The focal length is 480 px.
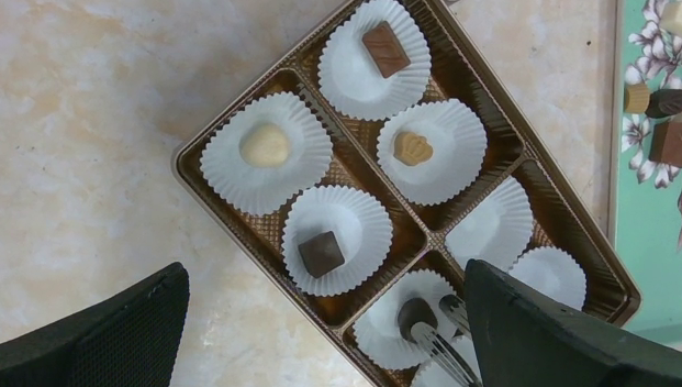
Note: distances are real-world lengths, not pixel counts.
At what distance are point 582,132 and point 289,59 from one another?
0.878 feet

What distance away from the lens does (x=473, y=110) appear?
1.168 feet

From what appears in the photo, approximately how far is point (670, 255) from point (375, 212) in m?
0.306

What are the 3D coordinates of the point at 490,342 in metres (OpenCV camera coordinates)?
(0.039, 0.039, 0.124)

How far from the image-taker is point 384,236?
1.121ft

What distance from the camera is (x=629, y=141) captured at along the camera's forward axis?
42.2 cm

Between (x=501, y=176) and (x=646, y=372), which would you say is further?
(x=501, y=176)

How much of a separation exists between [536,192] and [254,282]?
0.740 feet

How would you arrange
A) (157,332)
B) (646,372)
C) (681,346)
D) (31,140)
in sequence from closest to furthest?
(646,372) < (157,332) < (31,140) < (681,346)

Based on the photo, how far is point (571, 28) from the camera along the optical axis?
0.401 m

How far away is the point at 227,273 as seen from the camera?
0.344m

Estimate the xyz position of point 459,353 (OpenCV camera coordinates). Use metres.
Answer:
(0.093, 0.126, 0.371)

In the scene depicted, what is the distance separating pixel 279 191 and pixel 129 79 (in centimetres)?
12.5

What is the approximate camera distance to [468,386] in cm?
37.3

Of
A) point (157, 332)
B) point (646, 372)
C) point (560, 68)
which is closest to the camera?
point (646, 372)

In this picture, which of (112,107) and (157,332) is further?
(112,107)

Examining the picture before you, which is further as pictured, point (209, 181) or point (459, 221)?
point (459, 221)

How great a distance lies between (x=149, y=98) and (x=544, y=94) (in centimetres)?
30.9

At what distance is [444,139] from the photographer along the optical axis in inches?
14.30

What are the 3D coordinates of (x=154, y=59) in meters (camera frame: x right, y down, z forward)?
(-0.126, -0.090, 0.318)

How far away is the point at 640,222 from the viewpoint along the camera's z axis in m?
0.434

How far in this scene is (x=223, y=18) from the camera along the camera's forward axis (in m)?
0.328

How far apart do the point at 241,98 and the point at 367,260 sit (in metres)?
0.144
